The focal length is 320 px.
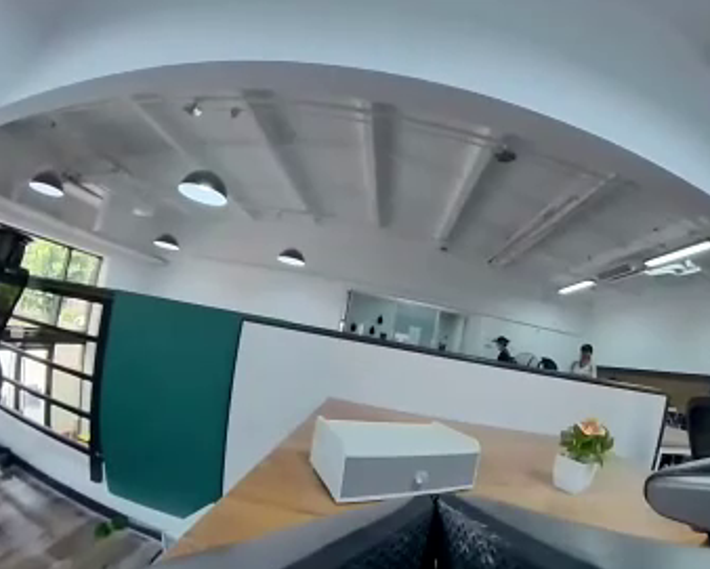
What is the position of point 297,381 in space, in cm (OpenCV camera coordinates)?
(-20.9, 32.9, 108.7)

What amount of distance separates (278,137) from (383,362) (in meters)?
3.966

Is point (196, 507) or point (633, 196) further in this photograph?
point (633, 196)

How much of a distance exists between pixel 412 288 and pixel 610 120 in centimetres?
455.4

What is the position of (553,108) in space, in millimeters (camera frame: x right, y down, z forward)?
(900, -907, 1294)

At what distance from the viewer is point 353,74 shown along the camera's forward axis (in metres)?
1.439

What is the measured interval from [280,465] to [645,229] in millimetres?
5419

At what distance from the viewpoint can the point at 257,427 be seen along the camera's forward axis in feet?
3.518

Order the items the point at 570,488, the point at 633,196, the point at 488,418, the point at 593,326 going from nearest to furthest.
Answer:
1. the point at 570,488
2. the point at 488,418
3. the point at 633,196
4. the point at 593,326

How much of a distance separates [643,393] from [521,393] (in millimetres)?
608

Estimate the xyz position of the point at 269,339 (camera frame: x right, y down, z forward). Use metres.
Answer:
(-0.303, 0.185, 1.124)

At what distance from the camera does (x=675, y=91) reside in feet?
4.238

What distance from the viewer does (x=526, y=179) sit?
377.4 centimetres

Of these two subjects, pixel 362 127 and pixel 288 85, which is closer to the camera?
pixel 288 85

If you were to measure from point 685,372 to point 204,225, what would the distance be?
8738mm

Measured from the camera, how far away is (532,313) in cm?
536.6

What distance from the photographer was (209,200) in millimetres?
3358

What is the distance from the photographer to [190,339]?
1163 millimetres

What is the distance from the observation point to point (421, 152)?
13.442 ft

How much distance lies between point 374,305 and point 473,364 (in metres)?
4.701

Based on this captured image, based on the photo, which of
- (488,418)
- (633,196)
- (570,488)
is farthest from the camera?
(633,196)

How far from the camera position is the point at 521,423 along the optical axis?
0.987 m

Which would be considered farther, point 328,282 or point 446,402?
point 328,282
